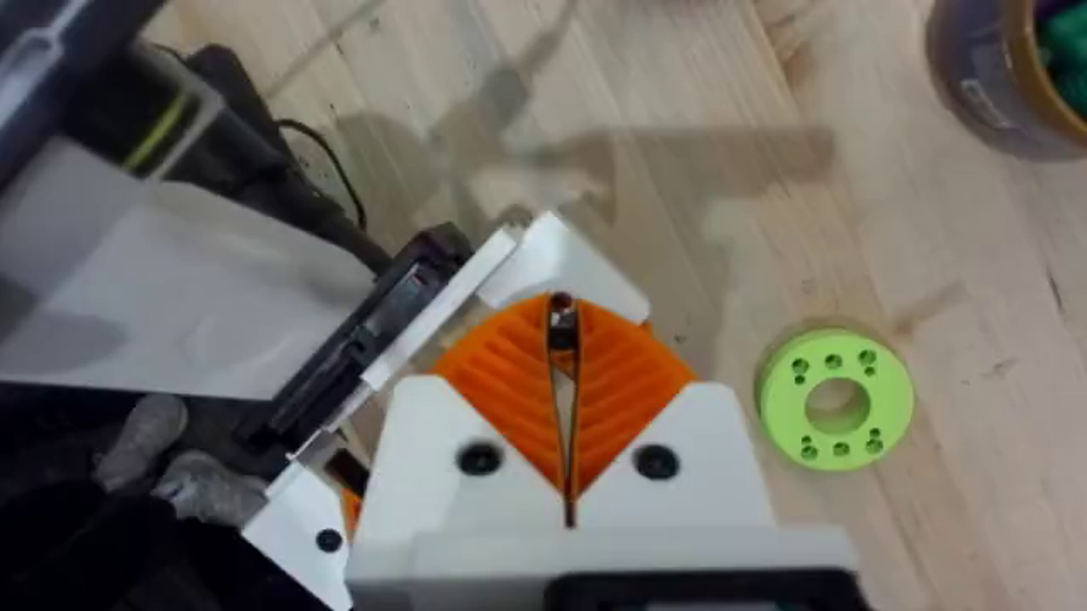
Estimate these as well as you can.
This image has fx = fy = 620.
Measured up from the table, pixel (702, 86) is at 0.000 m.
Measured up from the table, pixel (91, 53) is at 0.291 m.
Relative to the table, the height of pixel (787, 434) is 0.020 m.
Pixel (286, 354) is 0.205 m above the table.
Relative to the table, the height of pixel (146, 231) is 0.257 m.
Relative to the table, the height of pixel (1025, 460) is 0.000 m.
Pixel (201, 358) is 0.230 m above the table.
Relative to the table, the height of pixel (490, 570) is 0.318 m.
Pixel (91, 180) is 0.277 m above the table.
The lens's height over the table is 0.387 m.
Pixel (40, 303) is 0.271 m above the table.
